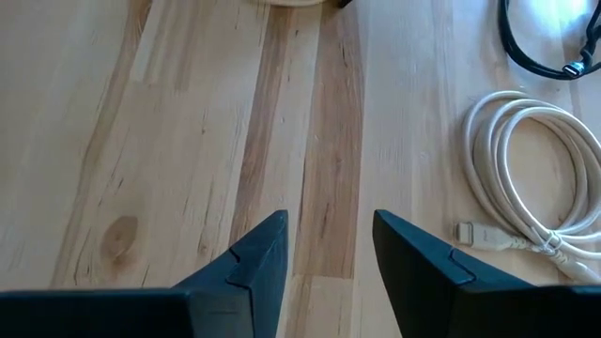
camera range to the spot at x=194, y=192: 0.20m
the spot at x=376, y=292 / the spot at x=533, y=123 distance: 0.22m
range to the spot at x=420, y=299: 0.07m
